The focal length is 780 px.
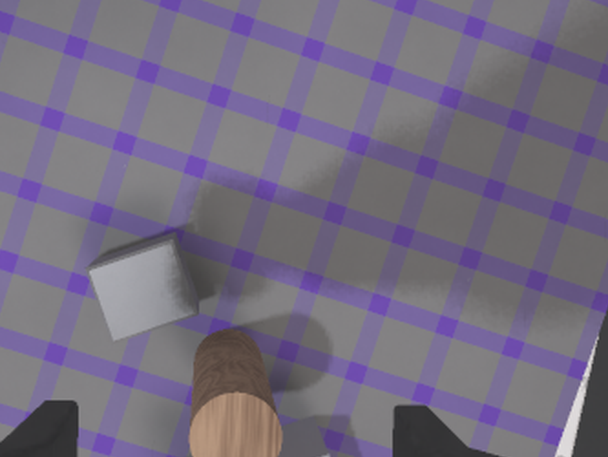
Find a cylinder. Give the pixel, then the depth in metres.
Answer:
(232, 410), 0.240 metres

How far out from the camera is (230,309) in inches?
12.84

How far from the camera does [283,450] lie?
30.7 centimetres

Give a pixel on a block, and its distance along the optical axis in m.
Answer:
(143, 287), 0.291 m

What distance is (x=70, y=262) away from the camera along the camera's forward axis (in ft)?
1.04

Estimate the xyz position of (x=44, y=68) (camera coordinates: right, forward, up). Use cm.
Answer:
(-10.5, 30.8, 6.4)

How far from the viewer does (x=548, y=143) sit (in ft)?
1.10

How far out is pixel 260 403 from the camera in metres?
0.24

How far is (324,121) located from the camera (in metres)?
0.32

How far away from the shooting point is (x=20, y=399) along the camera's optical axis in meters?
0.32

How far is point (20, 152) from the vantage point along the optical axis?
1.016ft
